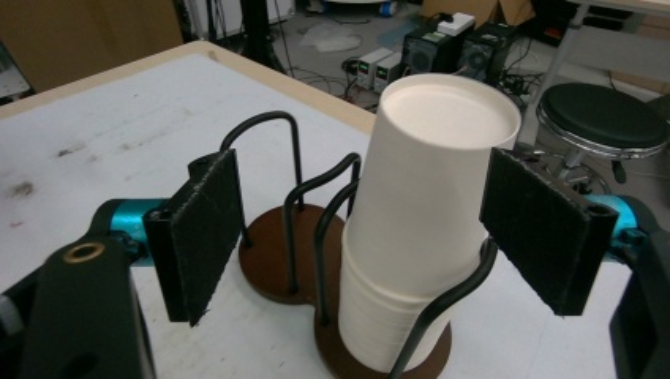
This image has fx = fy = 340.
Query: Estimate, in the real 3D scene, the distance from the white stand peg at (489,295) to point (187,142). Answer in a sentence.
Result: I can't tell, because I don't see any white stand peg.
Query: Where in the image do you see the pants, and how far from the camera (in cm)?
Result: I can't spot any pants.
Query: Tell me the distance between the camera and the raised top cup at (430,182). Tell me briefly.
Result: Roughly 12.8 centimeters from the viewpoint.
